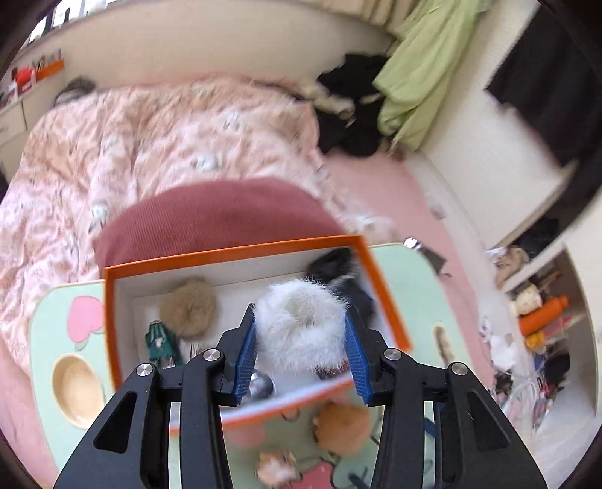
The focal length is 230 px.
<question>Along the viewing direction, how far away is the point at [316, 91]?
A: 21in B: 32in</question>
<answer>B</answer>
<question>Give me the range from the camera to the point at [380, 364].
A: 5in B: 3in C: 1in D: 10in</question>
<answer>B</answer>
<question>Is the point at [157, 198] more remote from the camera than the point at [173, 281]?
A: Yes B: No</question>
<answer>A</answer>
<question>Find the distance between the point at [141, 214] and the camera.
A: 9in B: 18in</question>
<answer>A</answer>
